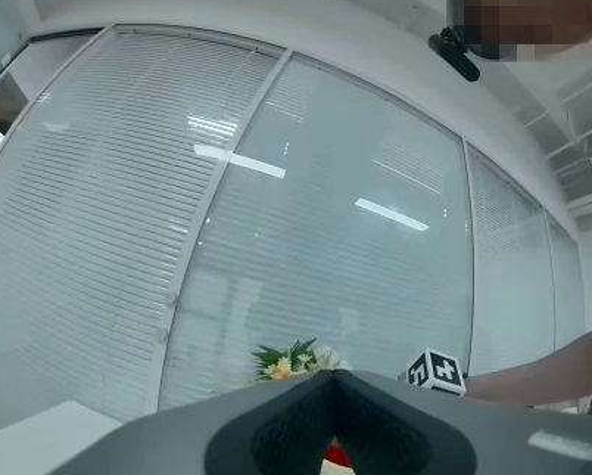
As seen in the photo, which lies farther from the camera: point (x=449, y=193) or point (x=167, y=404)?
Point (x=449, y=193)
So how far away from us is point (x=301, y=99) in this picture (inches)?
34.9 inches
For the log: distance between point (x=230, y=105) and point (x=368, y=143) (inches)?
22.5 inches
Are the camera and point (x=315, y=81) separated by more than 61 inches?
No
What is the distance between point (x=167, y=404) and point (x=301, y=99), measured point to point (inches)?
45.7 inches
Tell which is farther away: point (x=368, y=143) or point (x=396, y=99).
Point (x=396, y=99)
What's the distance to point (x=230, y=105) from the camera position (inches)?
31.6 inches
